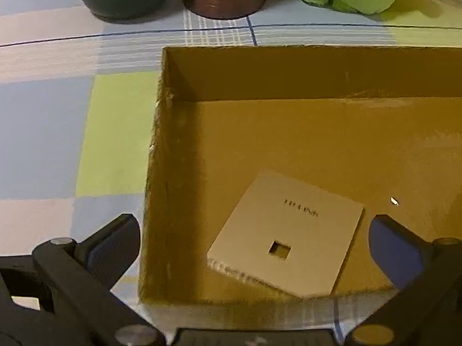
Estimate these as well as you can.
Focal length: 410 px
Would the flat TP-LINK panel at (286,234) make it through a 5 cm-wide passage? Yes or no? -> no
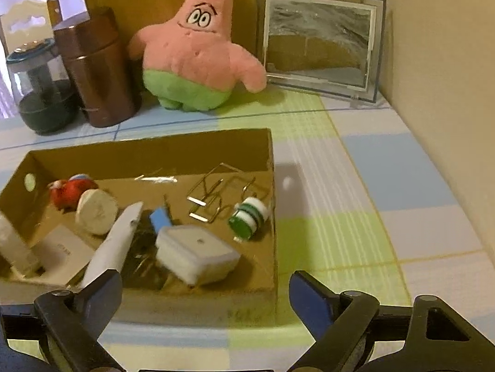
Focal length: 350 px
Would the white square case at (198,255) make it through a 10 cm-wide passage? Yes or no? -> yes
